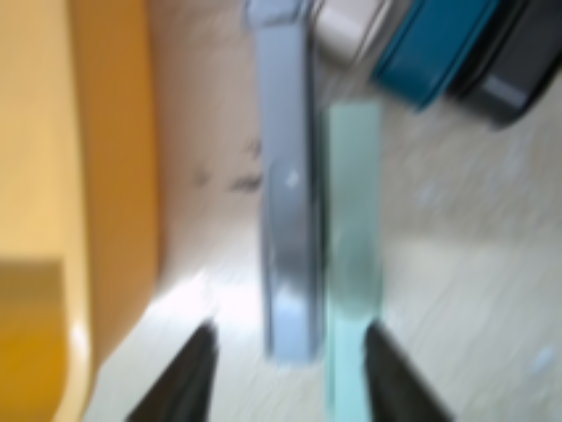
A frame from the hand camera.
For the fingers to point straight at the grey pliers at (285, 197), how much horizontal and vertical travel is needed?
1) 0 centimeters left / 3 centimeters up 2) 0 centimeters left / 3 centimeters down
1

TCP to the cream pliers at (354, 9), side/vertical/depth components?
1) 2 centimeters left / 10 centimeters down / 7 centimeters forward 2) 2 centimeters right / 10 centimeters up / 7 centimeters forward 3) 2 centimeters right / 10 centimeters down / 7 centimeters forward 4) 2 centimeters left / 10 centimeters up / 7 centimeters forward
2

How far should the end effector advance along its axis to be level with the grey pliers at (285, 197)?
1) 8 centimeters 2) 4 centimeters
2

